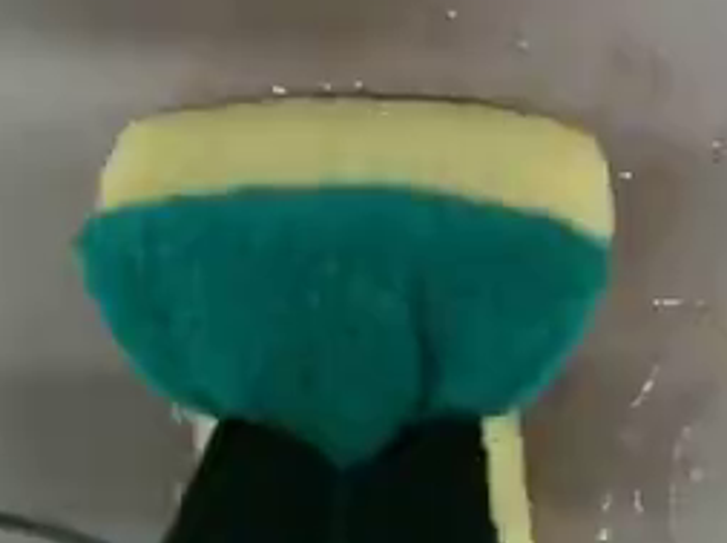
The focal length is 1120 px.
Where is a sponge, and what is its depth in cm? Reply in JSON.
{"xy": [343, 271], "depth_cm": 13.6}
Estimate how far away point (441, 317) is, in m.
0.136
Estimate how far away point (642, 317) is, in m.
0.178
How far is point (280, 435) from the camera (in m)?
0.133
